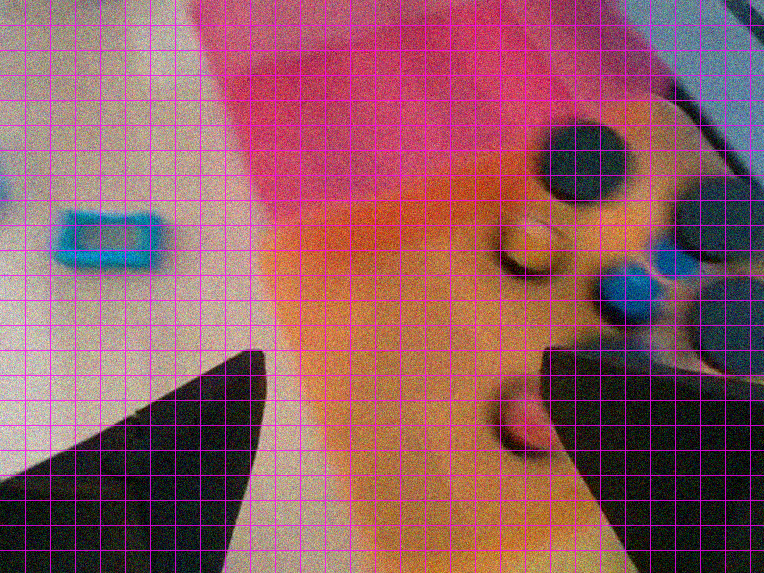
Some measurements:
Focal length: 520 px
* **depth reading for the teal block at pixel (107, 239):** 33.1 cm
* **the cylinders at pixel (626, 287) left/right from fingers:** 14.1 cm right
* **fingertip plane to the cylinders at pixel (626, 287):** 18.2 cm
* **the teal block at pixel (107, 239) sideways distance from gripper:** 17.4 cm left
